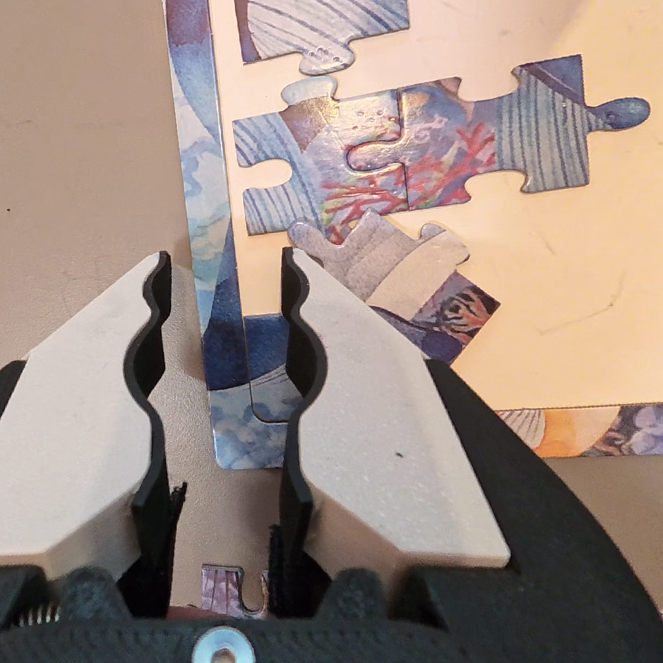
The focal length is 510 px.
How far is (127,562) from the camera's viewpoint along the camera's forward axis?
7.1cm

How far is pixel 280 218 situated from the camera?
0.495ft

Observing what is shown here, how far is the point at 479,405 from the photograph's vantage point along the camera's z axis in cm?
9.1

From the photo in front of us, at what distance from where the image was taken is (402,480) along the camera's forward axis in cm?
7.6

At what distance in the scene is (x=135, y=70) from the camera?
0.140 metres

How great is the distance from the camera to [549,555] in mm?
71

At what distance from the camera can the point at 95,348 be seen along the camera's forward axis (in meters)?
0.089
